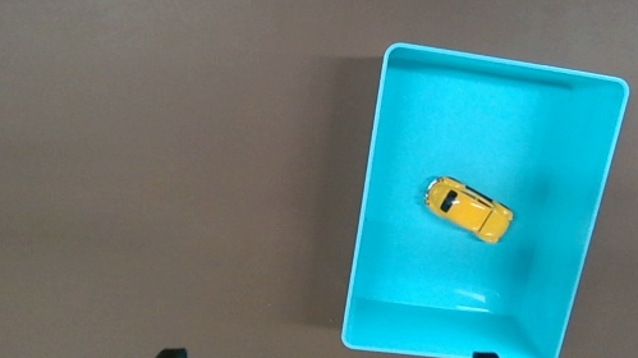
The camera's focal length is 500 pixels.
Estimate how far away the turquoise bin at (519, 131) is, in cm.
54.3
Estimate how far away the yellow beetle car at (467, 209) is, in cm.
59.0
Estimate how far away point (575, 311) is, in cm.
63.4
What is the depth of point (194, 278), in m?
0.607
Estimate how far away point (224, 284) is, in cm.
61.0
